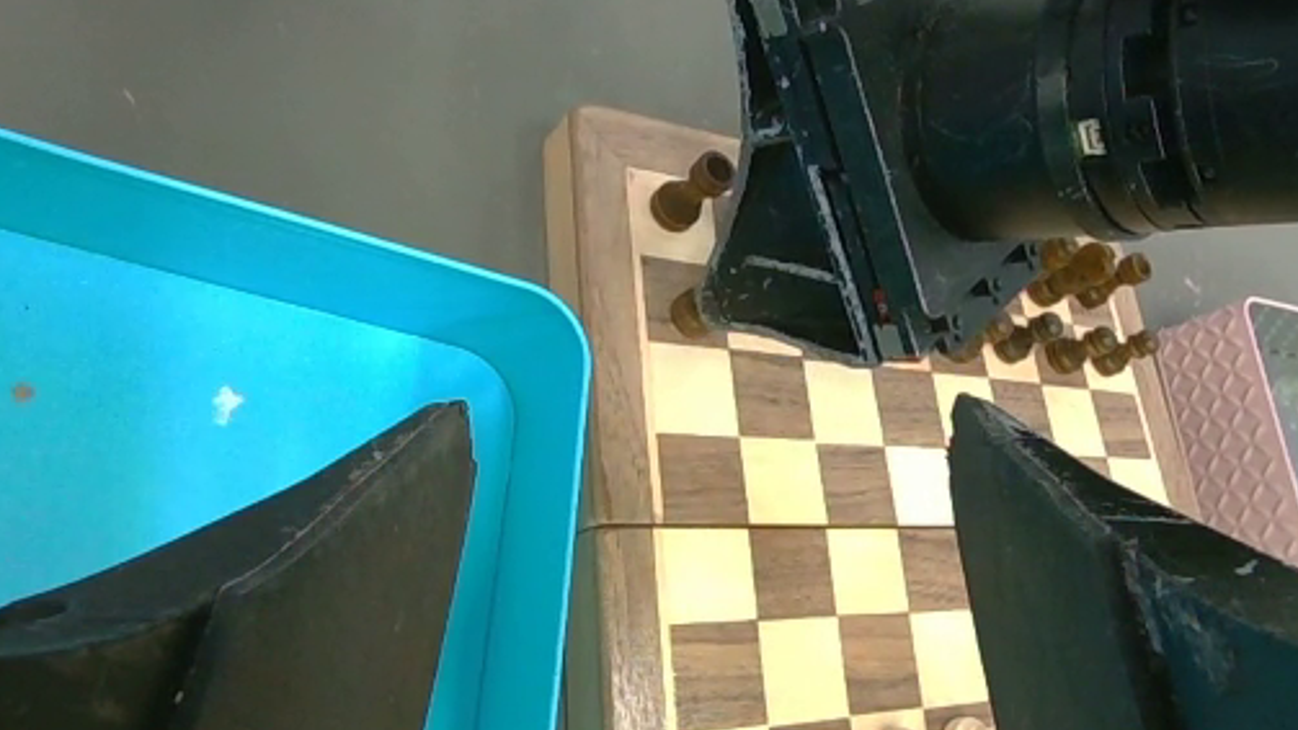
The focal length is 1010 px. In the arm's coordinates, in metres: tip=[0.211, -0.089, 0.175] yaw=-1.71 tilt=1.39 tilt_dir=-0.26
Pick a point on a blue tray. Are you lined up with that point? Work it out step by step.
Blue tray: at (109, 357)
Where the gripper would land if lowered vertically: (397, 604)
Gap right in the image ~ -0.084 m
Gap up in the image ~ 0.053 m
Image right, in the arm's axes = (cos(yaw), sin(yaw)) = (cos(-1.71), sin(-1.71)) = (-0.139, -0.990)
Image up, in the arm's axes = (-sin(yaw), cos(yaw)) = (0.990, -0.139)
Move = gap right * image right + gap up * image up = -0.084 * (-0.139, -0.990) + 0.053 * (0.990, -0.139) = (0.064, 0.076) m
Target = tip + move = (0.211, -0.089) + (0.064, 0.076) = (0.275, -0.013) m
Length of the move = sqrt(0.064**2 + 0.076**2) = 0.099 m
Lined up (within 0.02 m)? 0.099 >= 0.02, so no
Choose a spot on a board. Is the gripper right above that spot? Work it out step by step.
Board: at (770, 591)
Where the gripper would land if lowered vertically: (397, 604)
Gap right in the image ~ 0.107 m
Gap up in the image ~ 0.011 m
Image right, in the arm's axes = (cos(yaw), sin(yaw)) = (cos(-1.71), sin(-1.71)) = (-0.139, -0.990)
Image up, in the arm's axes = (-sin(yaw), cos(yaw)) = (0.990, -0.139)
Move = gap right * image right + gap up * image up = 0.107 * (-0.139, -0.990) + 0.011 * (0.990, -0.139) = (-0.004, -0.107) m
Target = tip + move = (0.211, -0.089) + (-0.004, -0.107) = (0.207, -0.196) m
Length of the move = sqrt((-0.004)**2 + (-0.107)**2) = 0.107 m
Lined up (within 0.02 m)? 0.107 >= 0.02, so no
